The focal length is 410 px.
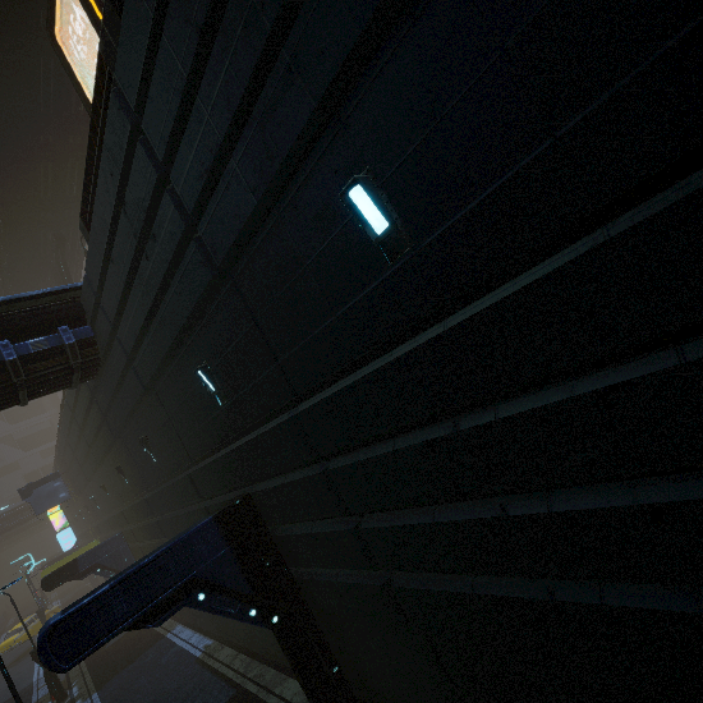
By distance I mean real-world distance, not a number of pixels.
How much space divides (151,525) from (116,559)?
24.8 feet

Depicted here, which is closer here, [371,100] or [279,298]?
[371,100]

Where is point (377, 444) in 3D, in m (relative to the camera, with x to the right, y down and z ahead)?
(0.34, 1.19, 5.28)

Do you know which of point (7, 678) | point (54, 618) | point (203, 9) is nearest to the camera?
point (203, 9)

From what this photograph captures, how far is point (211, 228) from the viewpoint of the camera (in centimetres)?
600

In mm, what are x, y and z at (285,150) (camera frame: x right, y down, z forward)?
(-714, -2192, 4441)

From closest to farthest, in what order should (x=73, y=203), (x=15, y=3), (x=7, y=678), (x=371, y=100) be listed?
(x=371, y=100) → (x=7, y=678) → (x=15, y=3) → (x=73, y=203)

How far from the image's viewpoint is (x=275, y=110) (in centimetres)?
435

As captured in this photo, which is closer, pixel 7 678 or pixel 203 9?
pixel 203 9

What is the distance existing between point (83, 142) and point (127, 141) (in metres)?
18.8

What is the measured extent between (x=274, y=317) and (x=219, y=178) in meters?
2.05

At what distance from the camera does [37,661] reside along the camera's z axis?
18.0 meters

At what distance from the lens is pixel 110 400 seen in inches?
550

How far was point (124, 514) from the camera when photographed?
64.0ft

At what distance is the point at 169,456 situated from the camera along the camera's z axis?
39.8 ft

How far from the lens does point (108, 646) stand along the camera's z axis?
2224 centimetres

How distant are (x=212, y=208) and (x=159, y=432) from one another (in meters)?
8.40

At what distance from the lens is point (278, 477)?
757cm

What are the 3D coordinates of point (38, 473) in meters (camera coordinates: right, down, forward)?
(-60.77, 23.68, 81.91)

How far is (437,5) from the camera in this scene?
3099mm

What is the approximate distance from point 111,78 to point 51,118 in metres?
15.9

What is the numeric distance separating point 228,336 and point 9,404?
9.39 m

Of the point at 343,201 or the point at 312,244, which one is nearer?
the point at 343,201
